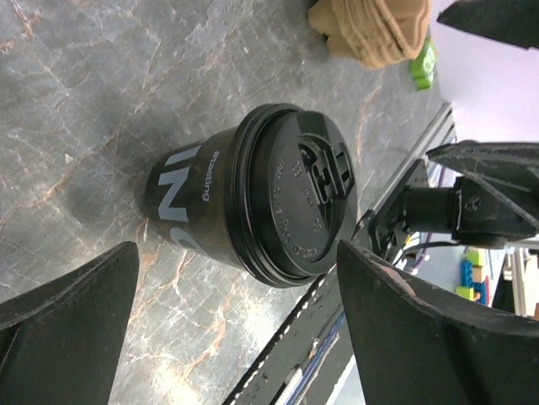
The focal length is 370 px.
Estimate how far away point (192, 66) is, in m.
0.255
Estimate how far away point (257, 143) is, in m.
0.155
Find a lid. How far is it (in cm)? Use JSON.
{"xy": [302, 190], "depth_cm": 17.0}
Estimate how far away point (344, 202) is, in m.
0.192
